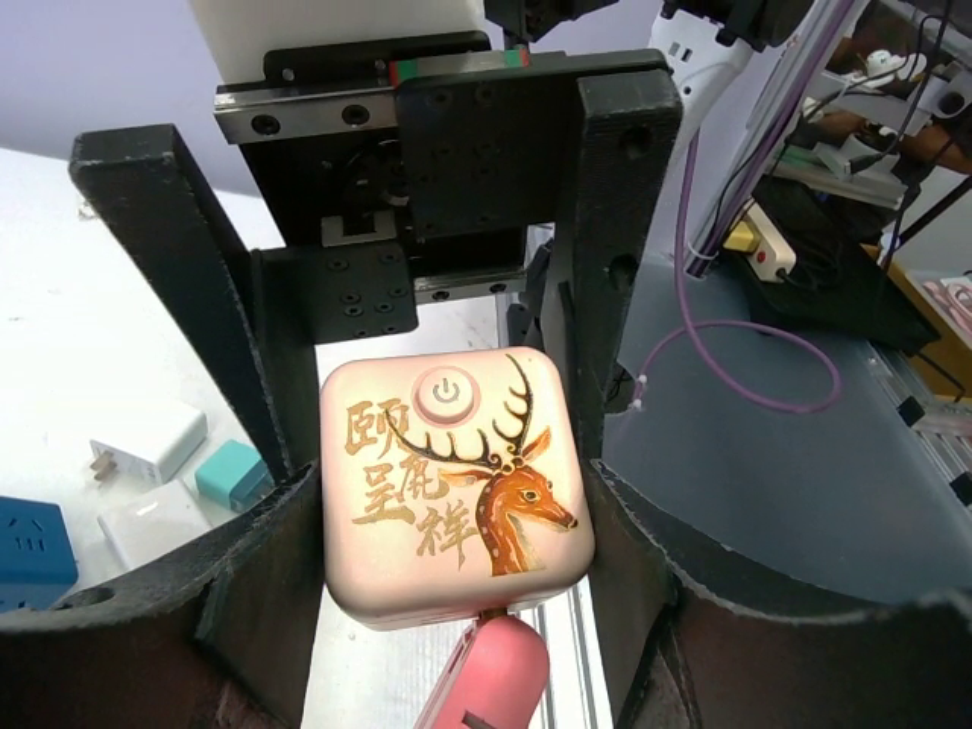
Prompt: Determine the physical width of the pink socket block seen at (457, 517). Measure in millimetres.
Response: Looks like 55 millimetres.

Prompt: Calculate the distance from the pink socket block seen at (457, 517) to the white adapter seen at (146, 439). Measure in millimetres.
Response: approx 381 millimetres

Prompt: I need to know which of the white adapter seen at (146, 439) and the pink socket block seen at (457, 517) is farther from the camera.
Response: The farther one is the white adapter.

